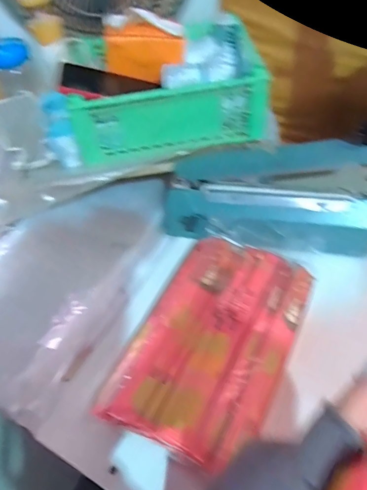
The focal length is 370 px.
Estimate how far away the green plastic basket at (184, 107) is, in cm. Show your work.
Endpoints: (81, 159), (266, 68)
Physical span ≈ 32.5 cm
Apparent span = √((266 − 81)² + (159 − 68)²) = 206 px
Distance from the camera = focal length × physical span / apparent span = 370 × 32.5 / 206 = 58.4 cm
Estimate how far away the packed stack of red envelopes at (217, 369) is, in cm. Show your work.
Endpoints: (264, 250), (165, 446)
Physical span ≈ 27.2 cm
Apparent span = √((264 − 165)² + (446 − 250)²) = 220 px
Distance from the camera = focal length × physical span / apparent span = 370 × 27.2 / 220 = 45.7 cm
